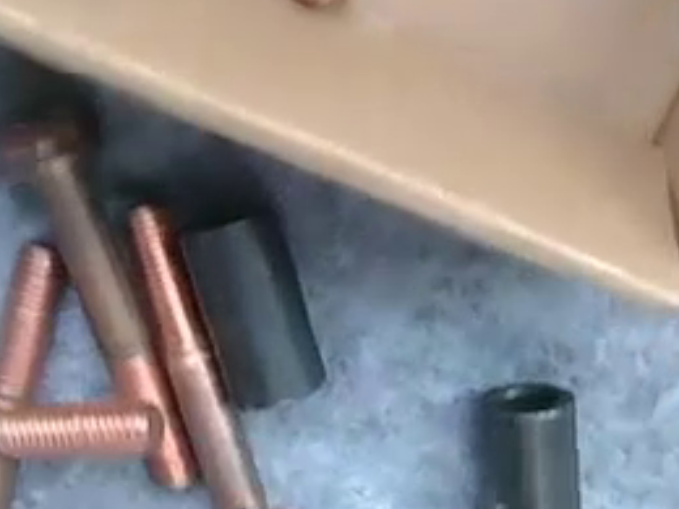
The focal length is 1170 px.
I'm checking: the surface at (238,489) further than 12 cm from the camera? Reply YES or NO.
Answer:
YES
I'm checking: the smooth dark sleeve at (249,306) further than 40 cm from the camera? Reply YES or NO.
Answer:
NO
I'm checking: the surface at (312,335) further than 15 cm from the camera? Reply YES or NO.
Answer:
YES
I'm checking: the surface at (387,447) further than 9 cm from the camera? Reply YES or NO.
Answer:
YES
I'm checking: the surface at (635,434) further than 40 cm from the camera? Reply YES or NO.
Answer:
NO
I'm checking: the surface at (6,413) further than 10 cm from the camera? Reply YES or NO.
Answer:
YES
